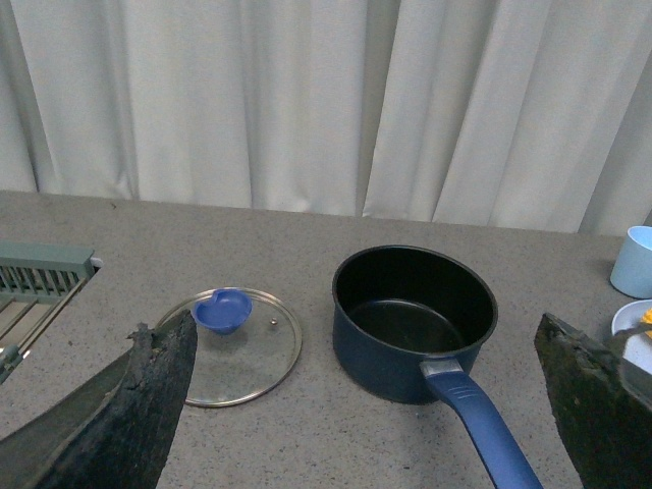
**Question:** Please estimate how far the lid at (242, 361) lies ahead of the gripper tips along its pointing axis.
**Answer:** Approx. 0.244 metres.

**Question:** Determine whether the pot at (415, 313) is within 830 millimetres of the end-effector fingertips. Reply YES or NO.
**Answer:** YES.

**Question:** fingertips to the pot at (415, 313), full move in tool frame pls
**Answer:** 0.105 metres to the right; 0.255 metres down; 0.327 metres forward.

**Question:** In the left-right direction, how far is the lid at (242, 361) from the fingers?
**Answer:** 0.098 metres to the left.

